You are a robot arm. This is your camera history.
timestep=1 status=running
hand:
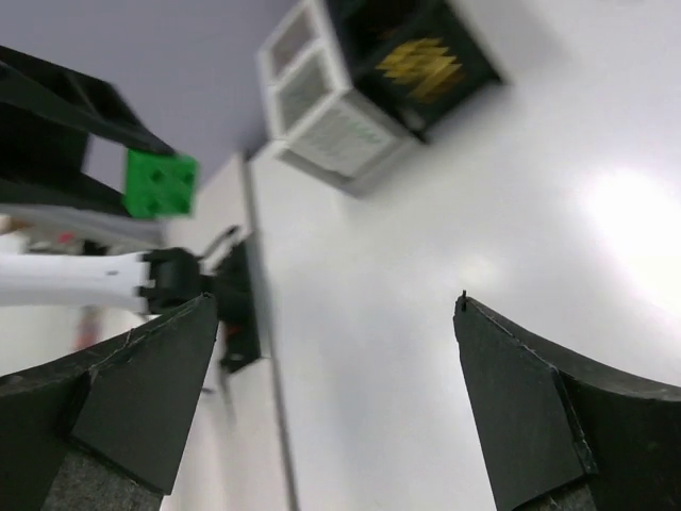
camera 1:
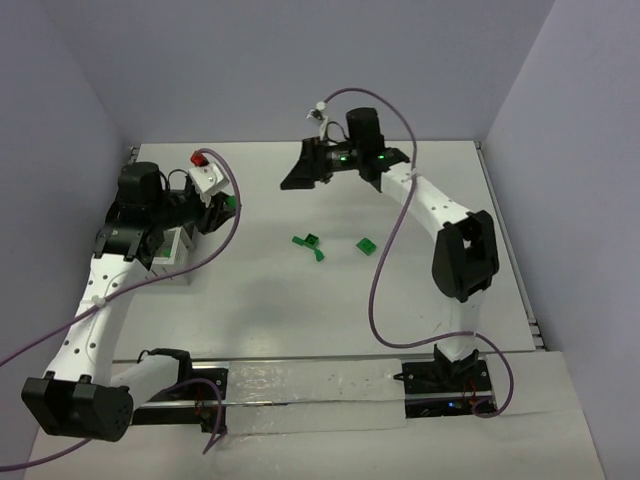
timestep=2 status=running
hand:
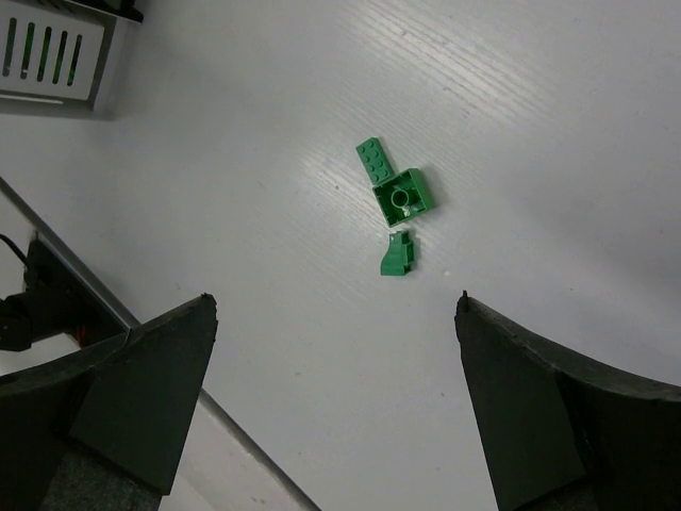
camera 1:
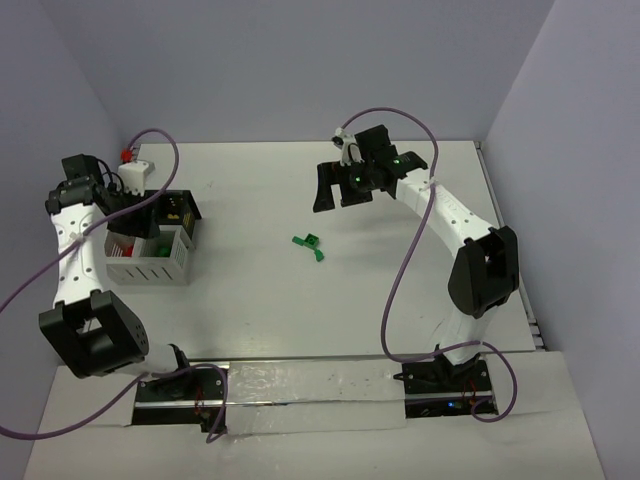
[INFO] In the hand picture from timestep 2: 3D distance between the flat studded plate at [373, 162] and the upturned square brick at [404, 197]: 3.6 centimetres
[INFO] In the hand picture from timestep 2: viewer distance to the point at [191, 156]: 40.5 centimetres
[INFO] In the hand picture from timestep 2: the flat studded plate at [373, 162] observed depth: 31.1 centimetres
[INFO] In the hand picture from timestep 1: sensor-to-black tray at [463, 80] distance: 43.7 centimetres
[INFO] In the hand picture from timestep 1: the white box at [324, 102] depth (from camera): 41.8 centimetres
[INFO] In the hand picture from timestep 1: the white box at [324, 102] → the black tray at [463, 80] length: 14.8 centimetres
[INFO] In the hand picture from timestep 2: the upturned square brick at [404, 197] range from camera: 30.0 centimetres
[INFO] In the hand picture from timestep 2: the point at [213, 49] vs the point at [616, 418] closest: The point at [616, 418]
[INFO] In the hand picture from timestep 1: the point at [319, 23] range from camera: 44.2 centimetres
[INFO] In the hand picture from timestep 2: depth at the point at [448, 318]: 31.6 centimetres
